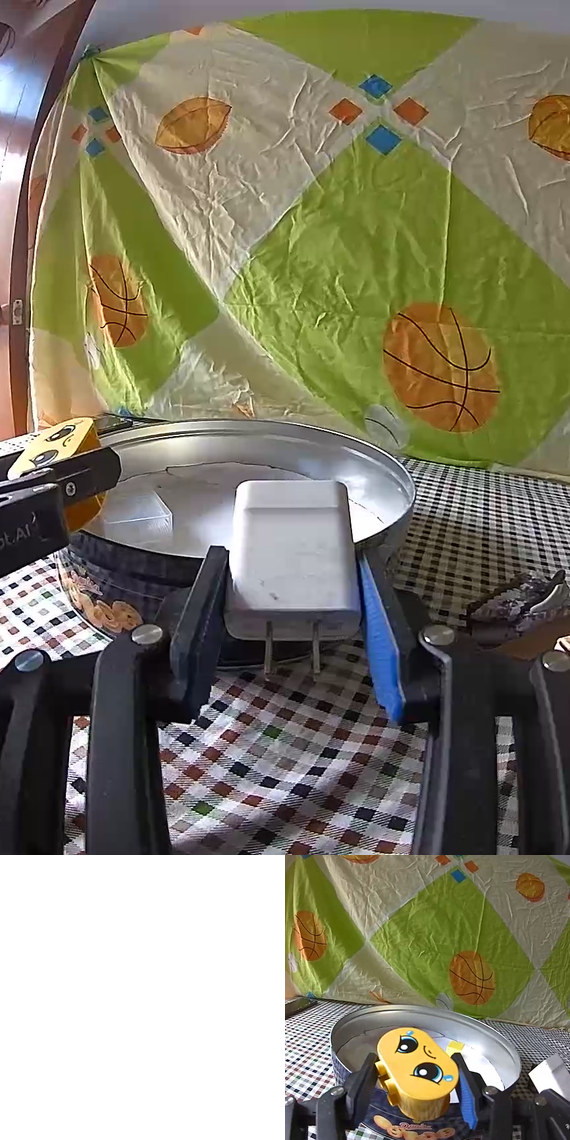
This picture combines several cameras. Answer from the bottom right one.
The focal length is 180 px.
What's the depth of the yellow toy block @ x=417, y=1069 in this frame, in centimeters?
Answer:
It's roughly 10 centimeters from the lens.
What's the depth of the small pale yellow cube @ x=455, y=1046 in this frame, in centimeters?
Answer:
It's roughly 28 centimeters from the lens.
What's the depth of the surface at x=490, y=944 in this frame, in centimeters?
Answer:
It's roughly 49 centimeters from the lens.
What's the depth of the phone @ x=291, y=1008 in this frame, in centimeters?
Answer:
It's roughly 37 centimeters from the lens.
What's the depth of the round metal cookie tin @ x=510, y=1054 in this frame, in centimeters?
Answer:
It's roughly 24 centimeters from the lens.
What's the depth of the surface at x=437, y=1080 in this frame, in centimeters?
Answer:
It's roughly 9 centimeters from the lens.
